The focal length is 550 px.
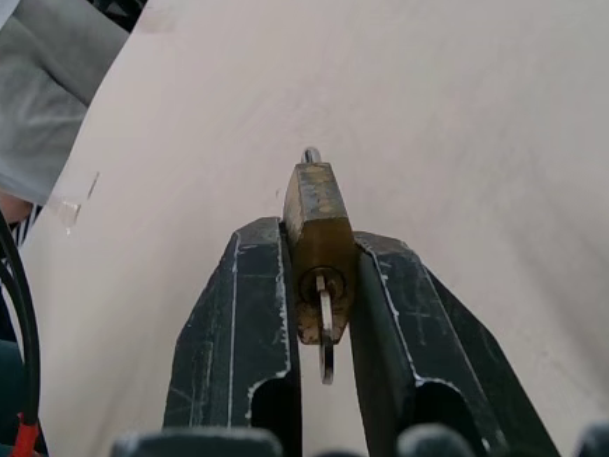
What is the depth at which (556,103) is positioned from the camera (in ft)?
0.61

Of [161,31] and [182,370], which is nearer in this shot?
[182,370]

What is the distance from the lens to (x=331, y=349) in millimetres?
87

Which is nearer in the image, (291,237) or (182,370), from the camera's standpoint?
(182,370)

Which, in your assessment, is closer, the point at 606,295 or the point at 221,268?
the point at 221,268

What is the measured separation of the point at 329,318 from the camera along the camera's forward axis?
0.09 metres

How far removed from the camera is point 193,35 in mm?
453

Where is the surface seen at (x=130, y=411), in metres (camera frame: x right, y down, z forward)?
(-0.094, 0.099, 0.296)

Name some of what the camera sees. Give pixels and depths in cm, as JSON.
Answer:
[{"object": "key", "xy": [325, 330], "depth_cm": 8.5}, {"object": "padlock", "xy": [315, 234], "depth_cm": 8.6}]

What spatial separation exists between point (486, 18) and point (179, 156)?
22.4cm

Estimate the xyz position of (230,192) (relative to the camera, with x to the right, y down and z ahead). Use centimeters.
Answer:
(-4.2, -2.0, 31.2)

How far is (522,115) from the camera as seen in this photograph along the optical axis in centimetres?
19.3

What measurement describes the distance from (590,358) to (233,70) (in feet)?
0.95

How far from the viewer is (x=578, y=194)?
0.17m

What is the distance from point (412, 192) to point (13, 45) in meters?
0.85

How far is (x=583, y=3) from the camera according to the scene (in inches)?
7.54

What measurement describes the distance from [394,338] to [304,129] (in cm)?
22.6

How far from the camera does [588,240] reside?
0.529 ft
